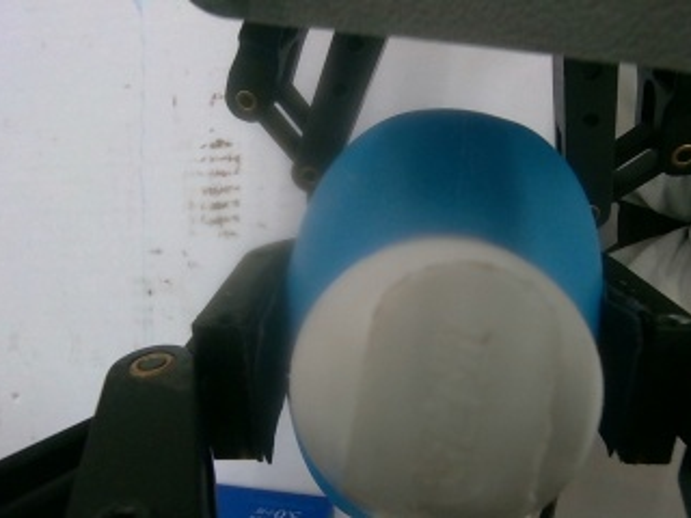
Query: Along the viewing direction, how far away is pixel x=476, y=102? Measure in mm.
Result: 316 mm
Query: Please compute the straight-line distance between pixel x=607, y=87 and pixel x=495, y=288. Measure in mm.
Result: 43 mm
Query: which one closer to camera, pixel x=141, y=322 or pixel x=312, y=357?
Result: Pixel x=312, y=357
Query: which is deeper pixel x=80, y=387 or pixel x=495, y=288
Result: Pixel x=80, y=387
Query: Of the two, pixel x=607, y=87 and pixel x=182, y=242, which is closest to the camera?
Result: Pixel x=607, y=87
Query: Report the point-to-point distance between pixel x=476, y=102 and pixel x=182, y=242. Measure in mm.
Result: 236 mm
